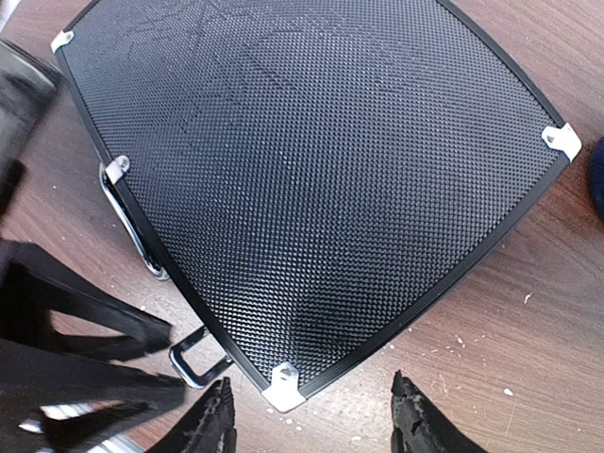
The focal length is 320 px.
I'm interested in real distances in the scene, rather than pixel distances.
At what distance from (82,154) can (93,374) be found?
215mm

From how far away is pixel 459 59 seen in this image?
131 millimetres

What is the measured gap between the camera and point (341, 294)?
0.130 m

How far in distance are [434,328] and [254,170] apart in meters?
0.144

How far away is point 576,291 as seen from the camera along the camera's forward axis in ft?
0.563

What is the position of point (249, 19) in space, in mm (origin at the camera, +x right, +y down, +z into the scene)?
(-30, -109, 144)

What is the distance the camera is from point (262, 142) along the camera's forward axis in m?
0.139

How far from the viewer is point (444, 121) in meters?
0.130

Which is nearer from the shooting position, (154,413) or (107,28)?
(154,413)

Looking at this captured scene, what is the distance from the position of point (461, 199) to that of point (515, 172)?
0.033 m

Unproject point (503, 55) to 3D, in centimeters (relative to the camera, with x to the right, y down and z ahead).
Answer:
(10.2, -8.8, 12.8)

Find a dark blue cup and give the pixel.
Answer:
(597,179)

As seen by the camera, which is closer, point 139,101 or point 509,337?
point 139,101

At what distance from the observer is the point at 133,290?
20.8cm

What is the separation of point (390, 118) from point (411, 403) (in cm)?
11.2

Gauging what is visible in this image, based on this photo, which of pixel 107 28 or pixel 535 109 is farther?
pixel 107 28

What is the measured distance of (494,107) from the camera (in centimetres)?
12.8

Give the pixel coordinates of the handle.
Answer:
(128,223)

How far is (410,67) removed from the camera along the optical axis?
0.133 metres
